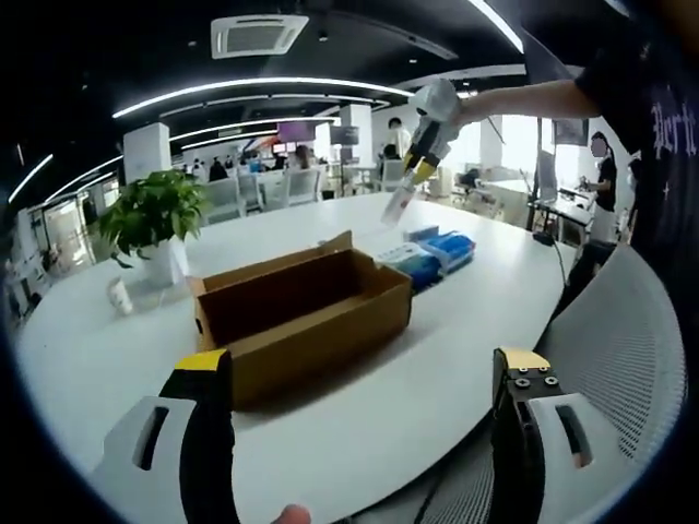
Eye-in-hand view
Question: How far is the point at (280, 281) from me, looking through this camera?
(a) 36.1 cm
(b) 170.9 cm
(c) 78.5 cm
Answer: (a)

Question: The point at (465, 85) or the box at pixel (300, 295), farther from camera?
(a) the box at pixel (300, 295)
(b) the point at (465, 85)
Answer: (b)

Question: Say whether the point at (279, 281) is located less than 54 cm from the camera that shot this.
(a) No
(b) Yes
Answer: (b)

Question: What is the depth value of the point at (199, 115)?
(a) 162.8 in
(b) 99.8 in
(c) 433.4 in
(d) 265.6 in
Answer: (a)

